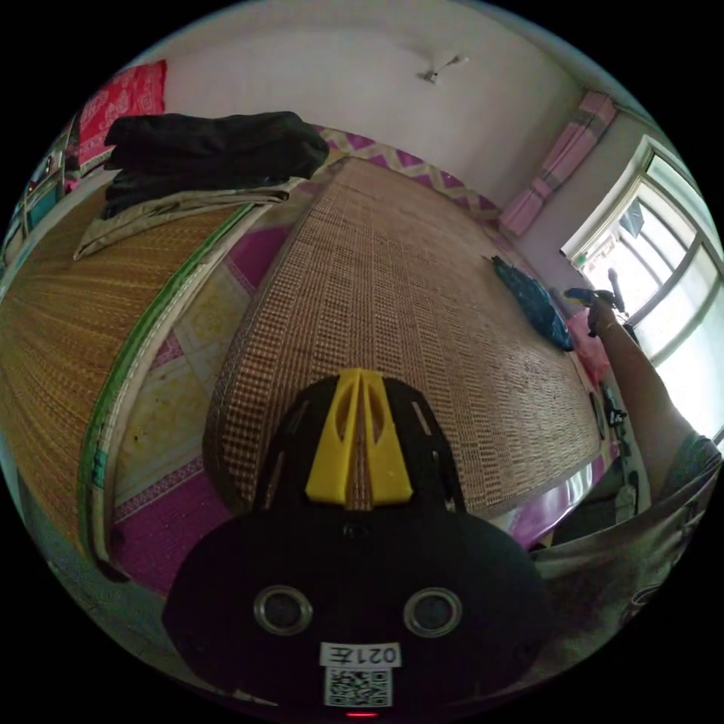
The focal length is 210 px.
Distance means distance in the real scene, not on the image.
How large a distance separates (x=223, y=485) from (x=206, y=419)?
0.201ft

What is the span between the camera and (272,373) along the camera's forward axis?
212 millimetres

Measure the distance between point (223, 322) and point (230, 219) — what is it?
0.777ft

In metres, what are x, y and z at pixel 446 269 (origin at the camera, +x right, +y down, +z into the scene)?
(0.215, -0.270, 0.520)

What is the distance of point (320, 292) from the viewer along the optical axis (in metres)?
0.297

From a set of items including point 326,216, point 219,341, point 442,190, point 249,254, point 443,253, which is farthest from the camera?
point 442,190

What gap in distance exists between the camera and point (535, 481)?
0.278m

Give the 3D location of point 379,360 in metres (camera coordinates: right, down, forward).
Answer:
(0.016, -0.011, 0.277)

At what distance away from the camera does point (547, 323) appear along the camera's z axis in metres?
0.588

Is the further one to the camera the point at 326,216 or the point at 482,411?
the point at 326,216

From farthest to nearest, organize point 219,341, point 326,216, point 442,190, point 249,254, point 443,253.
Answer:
point 442,190 > point 443,253 > point 326,216 > point 249,254 > point 219,341

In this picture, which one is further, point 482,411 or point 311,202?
point 311,202

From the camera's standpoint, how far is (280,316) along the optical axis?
0.823 ft

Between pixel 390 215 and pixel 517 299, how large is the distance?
551 millimetres

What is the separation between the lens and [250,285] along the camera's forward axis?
27.4 centimetres

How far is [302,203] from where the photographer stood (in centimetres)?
45.4

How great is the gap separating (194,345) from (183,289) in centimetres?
8.5

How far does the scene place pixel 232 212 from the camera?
0.978 feet

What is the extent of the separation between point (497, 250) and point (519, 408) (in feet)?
3.857

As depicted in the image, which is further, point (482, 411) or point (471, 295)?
point (471, 295)

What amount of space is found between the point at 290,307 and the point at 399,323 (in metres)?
0.164

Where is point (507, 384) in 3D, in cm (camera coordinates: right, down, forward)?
(27.6, 2.9, 36.9)

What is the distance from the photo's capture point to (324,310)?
0.284 meters
